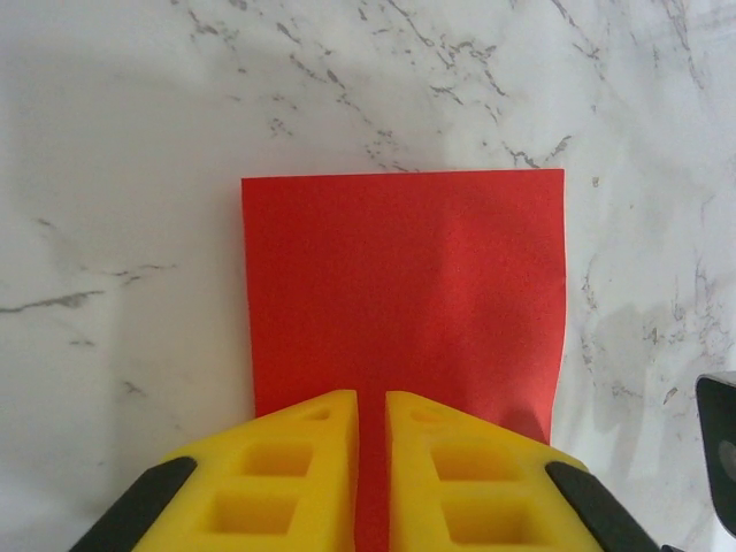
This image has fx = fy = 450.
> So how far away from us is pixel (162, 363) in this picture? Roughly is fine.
I'd estimate 7 cm.
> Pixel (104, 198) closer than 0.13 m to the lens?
Yes.
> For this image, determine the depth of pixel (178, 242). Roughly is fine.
It's about 7 cm away.
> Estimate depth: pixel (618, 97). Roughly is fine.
I'd say 14 cm.
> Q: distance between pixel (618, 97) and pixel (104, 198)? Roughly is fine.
Close to 15 cm.
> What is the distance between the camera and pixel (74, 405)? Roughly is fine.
Pixel (74, 405) sits about 6 cm away.
